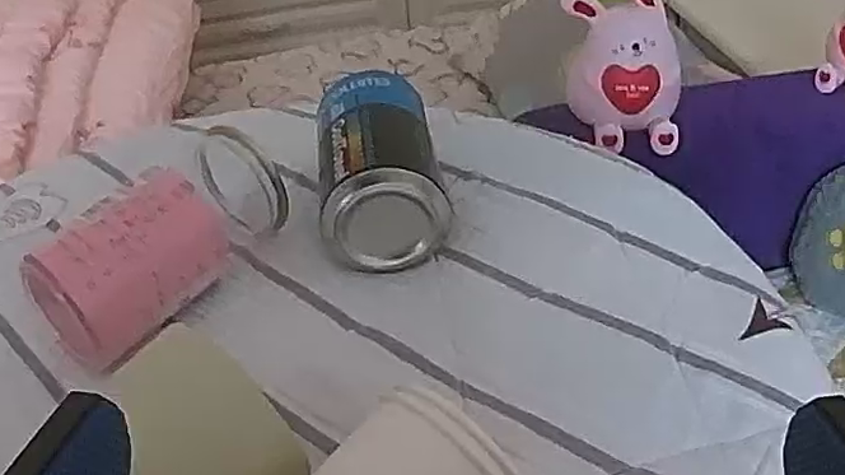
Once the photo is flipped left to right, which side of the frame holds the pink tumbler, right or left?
right
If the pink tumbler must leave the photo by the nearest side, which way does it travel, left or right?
left
